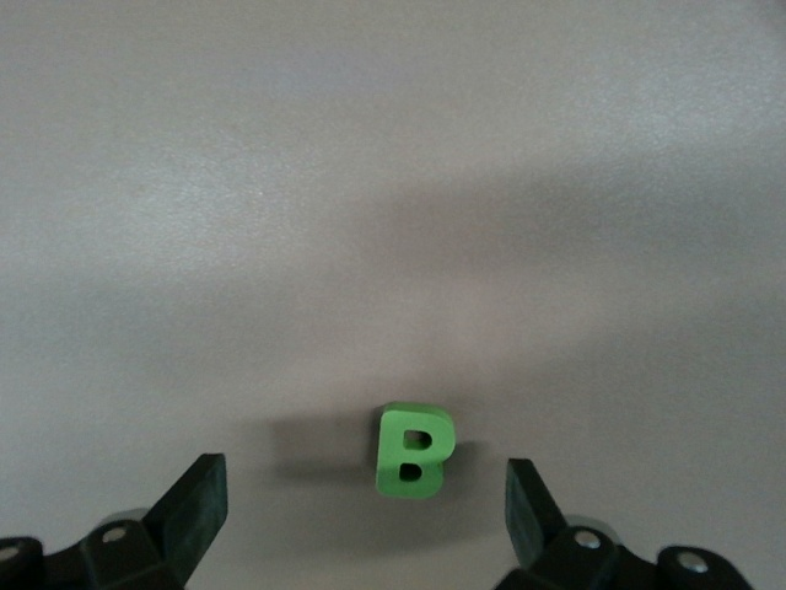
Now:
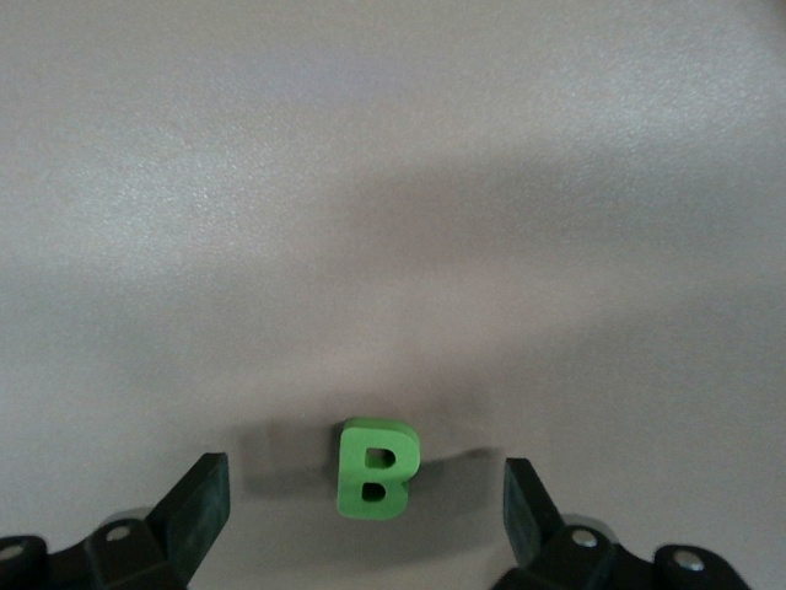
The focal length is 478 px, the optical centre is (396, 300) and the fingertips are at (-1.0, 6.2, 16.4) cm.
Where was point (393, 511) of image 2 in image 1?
[429, 491]
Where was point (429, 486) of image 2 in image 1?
[461, 469]
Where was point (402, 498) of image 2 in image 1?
[437, 478]
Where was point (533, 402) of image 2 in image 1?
[555, 398]
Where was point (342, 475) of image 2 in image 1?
[381, 455]
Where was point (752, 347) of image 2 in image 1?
[766, 349]
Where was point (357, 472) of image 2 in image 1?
[396, 453]
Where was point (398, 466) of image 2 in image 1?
[434, 448]
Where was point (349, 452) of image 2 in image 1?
[388, 434]
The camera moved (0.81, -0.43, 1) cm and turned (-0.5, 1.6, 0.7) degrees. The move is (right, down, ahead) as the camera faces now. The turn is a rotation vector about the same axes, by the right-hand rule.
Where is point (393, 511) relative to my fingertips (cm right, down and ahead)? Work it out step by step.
Match in image 1: (429, 491)
Lens distortion: small
Corrected for the turn = (429, 491) rotated by (0.5, -1.6, -0.7) degrees = (418, 486)
Parallax in x = 418 - 393 = 25 px
Pixels from centre = 418 - 396 = 22 px
Depth = (focal length * move right - pixels from centre * move ahead) / parallax = (478 * 0.81 - 22 * 1) / 25 = (387.18 - 22) / 25 = 365.18 / 25 = 14.6 cm
Right of the camera = (x - centre x) * depth / focal length = (393 - 396) * 14.6 / 478 = -0.1 cm
Down from the camera = (y - centre y) * depth / focal length = (511 - 300) * 14.6 / 478 = 6.4 cm
From the fingertips = (right, down, depth) - fingertips = (-0.1, 6.4, 14.6) - (-1.0, 6.2, 16.4) = (0.9, 0.2, -1.8) cm
If I closed now, would that point be between the fingertips? yes
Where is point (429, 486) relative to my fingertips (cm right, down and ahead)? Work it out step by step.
Match in image 1: (461, 469)
Lens distortion: small
Corrected for the turn = (461, 469) rotated by (0.5, -1.6, -0.7) degrees = (449, 463)
Parallax in y = 463 - 486 = -23 px
Pixels from centre = 463 - 300 = 163 px
Depth = (focal length * move down - pixels from centre * move ahead) / parallax = (478 * (-0.43) - 163 * 1) / (-23) = (-205.54 - 163) / (-23) = -368.54 / (-23) = 16.0 cm
Right of the camera = (x - centre x) * depth / focal length = (429 - 396) * 16.0 / 478 = 1.1 cm
Down from the camera = (y - centre y) * depth / focal length = (486 - 300) * 16.0 / 478 = 6.2 cm
From the fingertips = (right, down, depth) - fingertips = (1.1, 6.2, 16.0) - (-1.0, 6.2, 16.4) = (2.1, 0.0, -0.4) cm
If I closed now, would that point be between the fingertips? maybe
